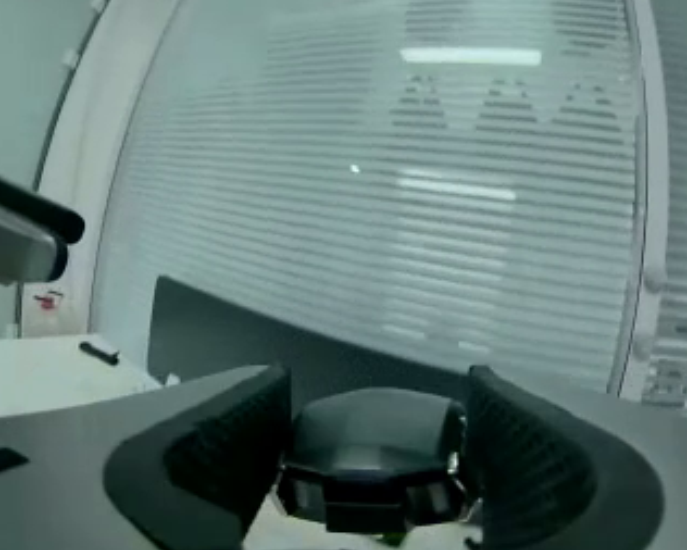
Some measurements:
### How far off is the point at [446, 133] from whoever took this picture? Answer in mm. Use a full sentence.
The point at [446, 133] lies at roughly 510 millimeters from the camera.

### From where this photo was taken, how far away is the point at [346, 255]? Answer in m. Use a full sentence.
The point at [346, 255] is at a depth of 0.588 meters.

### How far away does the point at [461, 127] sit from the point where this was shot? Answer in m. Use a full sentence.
Along the camera's viewing axis, the point at [461, 127] is 0.498 meters out.

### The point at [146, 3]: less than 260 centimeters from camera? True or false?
true

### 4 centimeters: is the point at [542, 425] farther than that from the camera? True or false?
true

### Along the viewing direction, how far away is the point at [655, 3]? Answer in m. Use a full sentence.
The point at [655, 3] sits 0.314 meters from the camera.

